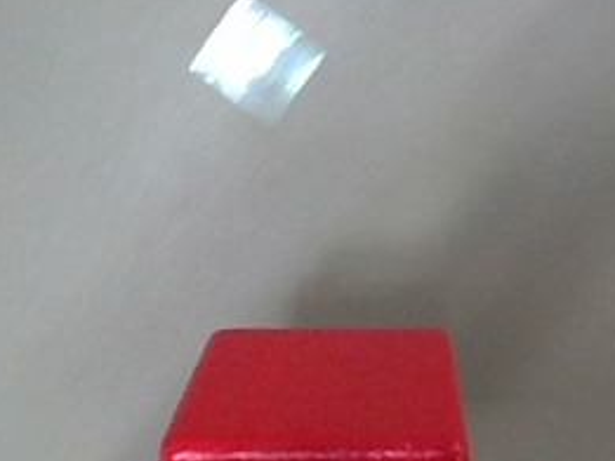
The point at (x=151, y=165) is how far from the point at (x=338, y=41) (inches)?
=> 2.6
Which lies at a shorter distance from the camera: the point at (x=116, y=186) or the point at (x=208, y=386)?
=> point at (x=208, y=386)
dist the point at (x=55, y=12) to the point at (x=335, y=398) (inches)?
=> 6.2
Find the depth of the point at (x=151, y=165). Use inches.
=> 10.6
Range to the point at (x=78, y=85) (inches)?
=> 10.5
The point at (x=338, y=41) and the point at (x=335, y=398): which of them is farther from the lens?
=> point at (x=338, y=41)
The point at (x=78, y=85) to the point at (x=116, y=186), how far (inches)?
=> 1.2
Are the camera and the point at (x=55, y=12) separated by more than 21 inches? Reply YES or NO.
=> NO
